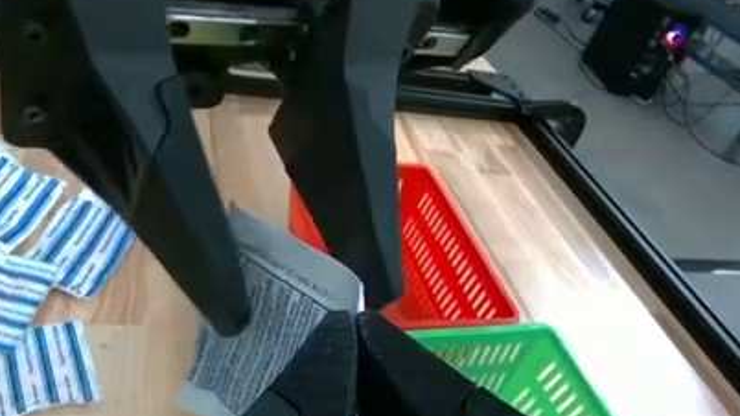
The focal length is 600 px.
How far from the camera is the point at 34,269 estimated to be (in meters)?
0.33

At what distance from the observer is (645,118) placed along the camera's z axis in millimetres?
3287

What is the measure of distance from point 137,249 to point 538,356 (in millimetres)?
258

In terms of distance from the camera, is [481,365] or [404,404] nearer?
[404,404]

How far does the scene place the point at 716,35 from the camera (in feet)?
11.40

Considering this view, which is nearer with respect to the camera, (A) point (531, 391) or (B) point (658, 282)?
(A) point (531, 391)

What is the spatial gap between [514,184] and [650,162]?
8.352 ft

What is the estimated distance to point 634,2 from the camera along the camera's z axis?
3.41 meters

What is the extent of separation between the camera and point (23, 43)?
120 millimetres

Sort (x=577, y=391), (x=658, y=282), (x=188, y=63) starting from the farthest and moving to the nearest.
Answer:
(x=658, y=282) > (x=577, y=391) > (x=188, y=63)

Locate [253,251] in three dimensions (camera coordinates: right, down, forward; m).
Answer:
(-0.026, 0.010, 0.130)

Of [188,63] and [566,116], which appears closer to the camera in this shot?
[188,63]

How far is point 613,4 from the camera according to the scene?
353.6cm

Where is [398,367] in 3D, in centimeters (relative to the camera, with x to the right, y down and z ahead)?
(0.4, 2.2, 8.1)

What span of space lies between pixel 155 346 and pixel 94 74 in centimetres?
24.5

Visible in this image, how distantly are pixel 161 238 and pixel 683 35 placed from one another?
3.71 metres

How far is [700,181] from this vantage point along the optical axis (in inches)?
112.80

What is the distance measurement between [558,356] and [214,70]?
263 mm

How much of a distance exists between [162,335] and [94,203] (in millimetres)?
119

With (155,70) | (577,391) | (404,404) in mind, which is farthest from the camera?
(577,391)

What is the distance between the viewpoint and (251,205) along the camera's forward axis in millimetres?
449

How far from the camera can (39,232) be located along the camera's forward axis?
36.1 centimetres

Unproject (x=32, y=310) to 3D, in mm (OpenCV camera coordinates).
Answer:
(-188, 57, 313)
